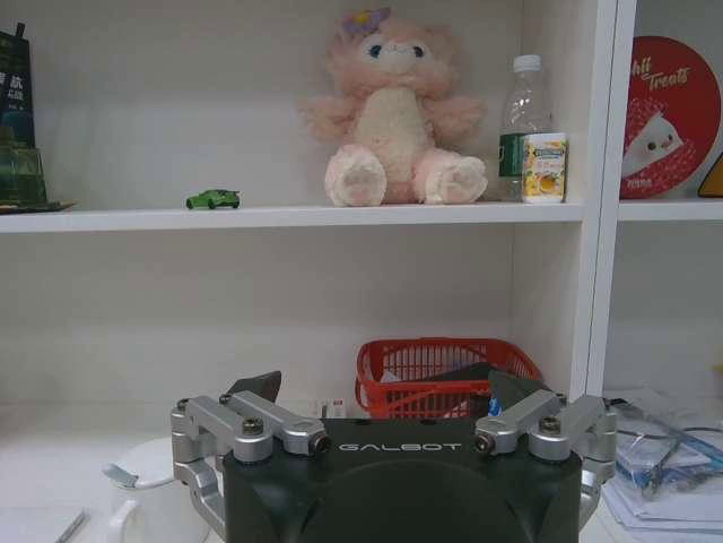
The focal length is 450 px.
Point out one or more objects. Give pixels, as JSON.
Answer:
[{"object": "clear bottle", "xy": [525, 113]}]

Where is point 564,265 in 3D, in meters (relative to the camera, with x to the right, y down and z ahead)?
(0.241, -0.015, 0.530)

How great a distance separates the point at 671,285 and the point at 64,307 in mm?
1027

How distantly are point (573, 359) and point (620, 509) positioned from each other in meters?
0.172

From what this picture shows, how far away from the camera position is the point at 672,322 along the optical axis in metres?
0.744

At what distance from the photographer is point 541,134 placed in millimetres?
508

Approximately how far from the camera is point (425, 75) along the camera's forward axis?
0.581 m

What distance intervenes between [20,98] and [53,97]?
0.138ft

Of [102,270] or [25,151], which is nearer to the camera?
[25,151]

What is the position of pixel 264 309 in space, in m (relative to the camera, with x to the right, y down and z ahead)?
(-0.165, 0.054, 0.753)

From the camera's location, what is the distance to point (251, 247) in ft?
2.404

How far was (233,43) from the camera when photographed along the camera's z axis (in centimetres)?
67.1

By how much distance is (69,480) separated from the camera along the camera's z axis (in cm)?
57.7

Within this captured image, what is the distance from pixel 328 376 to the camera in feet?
2.538

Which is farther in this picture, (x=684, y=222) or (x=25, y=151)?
(x=684, y=222)

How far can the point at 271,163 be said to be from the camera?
706 millimetres

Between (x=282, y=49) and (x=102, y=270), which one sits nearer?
(x=282, y=49)

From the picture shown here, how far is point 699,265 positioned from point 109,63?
0.996 m
